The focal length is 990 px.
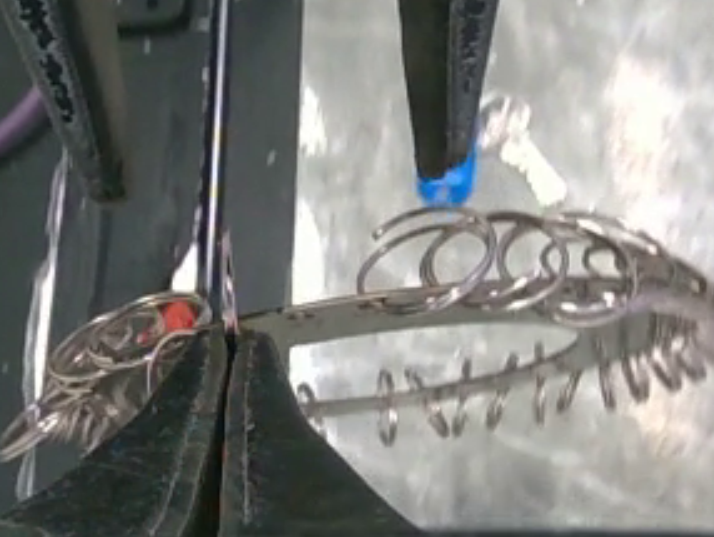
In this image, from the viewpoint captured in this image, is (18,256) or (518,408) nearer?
(518,408)

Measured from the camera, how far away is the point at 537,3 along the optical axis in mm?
414

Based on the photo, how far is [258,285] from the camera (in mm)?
396

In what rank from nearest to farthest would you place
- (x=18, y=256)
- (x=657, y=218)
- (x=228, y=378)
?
(x=228, y=378)
(x=657, y=218)
(x=18, y=256)

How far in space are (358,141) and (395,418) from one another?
0.115 meters

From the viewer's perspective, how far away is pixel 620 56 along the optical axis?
402mm

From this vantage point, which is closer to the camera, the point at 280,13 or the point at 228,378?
the point at 228,378

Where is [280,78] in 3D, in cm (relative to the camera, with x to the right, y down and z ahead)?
(-3.3, -8.2, 42.2)

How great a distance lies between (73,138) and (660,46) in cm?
33.2

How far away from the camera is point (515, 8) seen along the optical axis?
1.359ft

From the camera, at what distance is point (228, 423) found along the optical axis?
106 mm

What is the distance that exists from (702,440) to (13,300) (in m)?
0.271

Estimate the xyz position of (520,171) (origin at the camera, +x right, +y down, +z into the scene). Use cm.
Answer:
(6.3, -3.8, 39.2)

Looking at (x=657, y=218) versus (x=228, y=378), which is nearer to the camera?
(x=228, y=378)

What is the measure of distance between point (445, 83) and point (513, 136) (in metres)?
0.285

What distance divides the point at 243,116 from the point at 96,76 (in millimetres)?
311

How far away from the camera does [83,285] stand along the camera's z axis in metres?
0.399

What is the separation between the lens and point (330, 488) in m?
0.088

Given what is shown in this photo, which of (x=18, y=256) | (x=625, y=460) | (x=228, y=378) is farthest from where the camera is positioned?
(x=18, y=256)

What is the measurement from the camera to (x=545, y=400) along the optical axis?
36.6 cm

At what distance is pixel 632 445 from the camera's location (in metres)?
0.357

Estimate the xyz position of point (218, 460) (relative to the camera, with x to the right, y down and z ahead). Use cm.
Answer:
(-1.4, 1.9, 10.0)

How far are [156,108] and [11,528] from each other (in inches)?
14.30
